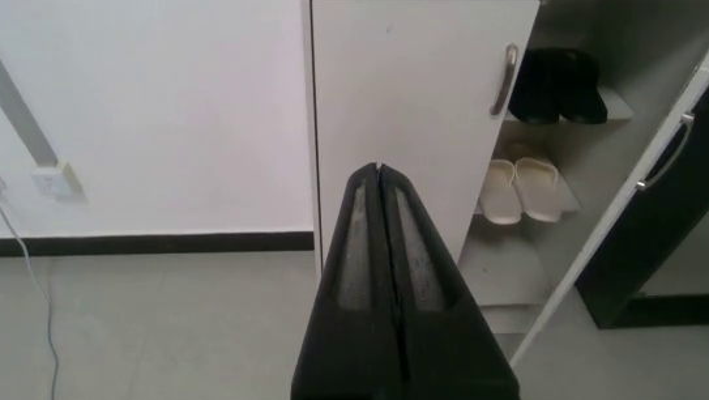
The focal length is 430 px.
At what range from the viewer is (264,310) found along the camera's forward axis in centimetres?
96.7

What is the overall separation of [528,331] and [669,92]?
0.519m

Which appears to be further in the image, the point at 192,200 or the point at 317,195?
the point at 192,200

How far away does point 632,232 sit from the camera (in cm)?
83.5

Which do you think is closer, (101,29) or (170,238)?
(101,29)

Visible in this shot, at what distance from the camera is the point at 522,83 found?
63.8 cm

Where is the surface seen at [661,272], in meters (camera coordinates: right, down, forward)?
(0.578, 0.137, 0.821)

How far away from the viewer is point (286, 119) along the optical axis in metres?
0.812

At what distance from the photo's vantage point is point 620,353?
37.25 inches

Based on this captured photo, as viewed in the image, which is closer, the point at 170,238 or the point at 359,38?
the point at 359,38

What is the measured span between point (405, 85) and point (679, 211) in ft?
1.853

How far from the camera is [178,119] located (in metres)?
0.795

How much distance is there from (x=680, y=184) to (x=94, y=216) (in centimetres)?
116.0

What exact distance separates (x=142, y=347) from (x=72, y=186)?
0.370 m

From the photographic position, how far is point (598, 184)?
710 mm

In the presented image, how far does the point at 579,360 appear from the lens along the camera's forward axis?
3.057ft

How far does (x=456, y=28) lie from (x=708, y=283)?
832 mm

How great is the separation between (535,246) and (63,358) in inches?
40.54

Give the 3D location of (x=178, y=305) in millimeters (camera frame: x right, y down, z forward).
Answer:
(-403, 239, 964)

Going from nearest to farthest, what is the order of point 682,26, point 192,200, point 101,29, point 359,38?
point 359,38 < point 682,26 < point 101,29 < point 192,200

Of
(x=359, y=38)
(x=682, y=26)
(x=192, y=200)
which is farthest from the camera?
(x=192, y=200)

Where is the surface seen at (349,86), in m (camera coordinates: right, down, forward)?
(-0.007, -0.125, 0.472)

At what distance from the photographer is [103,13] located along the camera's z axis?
65.6 cm
